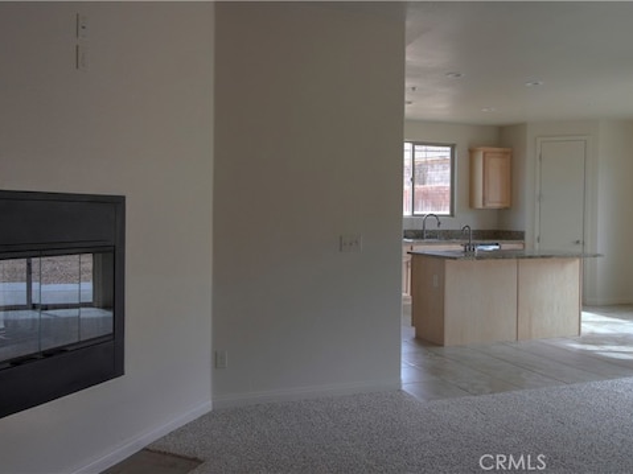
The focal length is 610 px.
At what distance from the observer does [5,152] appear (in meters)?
2.33

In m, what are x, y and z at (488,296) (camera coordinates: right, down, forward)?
(1.68, 0.58, 5.98)

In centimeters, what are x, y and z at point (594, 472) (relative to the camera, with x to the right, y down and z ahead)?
(134, 114, 297)

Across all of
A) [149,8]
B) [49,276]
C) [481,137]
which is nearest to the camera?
[49,276]

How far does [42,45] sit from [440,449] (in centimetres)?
272

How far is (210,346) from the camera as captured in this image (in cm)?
376

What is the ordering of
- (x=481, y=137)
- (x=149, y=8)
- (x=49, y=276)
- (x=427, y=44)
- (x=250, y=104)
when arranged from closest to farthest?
(x=49, y=276), (x=149, y=8), (x=250, y=104), (x=427, y=44), (x=481, y=137)

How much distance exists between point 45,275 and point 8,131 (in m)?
0.62

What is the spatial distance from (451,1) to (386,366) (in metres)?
2.43

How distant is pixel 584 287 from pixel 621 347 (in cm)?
298

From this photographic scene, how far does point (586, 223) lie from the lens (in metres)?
8.54

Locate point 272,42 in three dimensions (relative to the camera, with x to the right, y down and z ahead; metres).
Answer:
(-0.28, -1.24, 3.86)

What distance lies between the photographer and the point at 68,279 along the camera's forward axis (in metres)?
2.70

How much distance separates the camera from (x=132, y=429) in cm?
309

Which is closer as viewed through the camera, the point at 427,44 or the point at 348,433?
the point at 348,433

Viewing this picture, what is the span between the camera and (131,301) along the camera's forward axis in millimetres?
3044

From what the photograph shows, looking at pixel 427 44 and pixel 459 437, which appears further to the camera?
pixel 427 44

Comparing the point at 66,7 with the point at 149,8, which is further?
the point at 149,8

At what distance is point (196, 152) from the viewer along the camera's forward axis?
3.56 metres

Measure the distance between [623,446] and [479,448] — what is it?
785mm

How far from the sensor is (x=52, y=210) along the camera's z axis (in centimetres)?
254

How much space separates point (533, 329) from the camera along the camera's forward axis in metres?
6.21

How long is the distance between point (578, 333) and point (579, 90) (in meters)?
2.56
